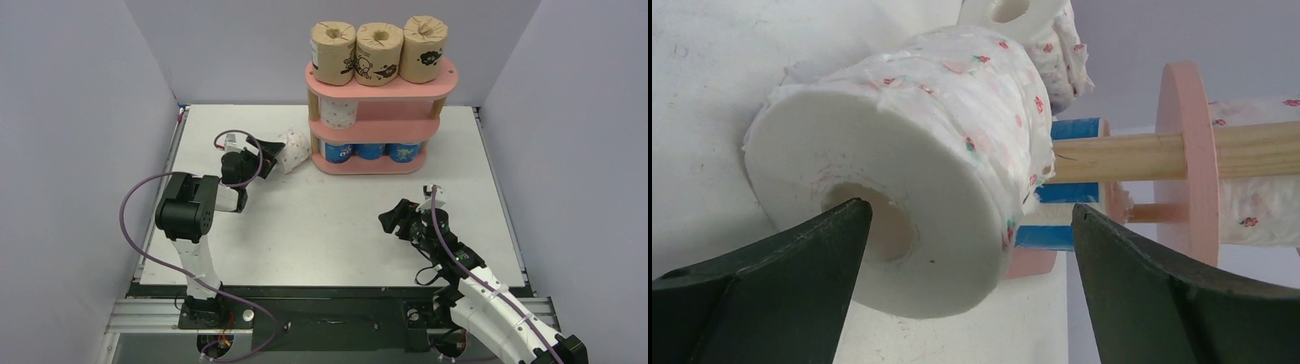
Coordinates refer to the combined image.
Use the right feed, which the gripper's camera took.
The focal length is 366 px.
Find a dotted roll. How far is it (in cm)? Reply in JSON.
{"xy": [905, 137], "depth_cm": 11.1}
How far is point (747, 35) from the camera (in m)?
0.16
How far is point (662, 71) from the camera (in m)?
0.13
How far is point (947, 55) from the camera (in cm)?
14.8
